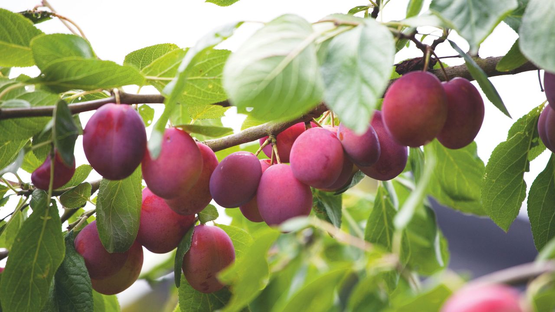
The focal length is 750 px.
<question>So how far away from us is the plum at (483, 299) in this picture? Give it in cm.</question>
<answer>About 38 cm from the camera.</answer>
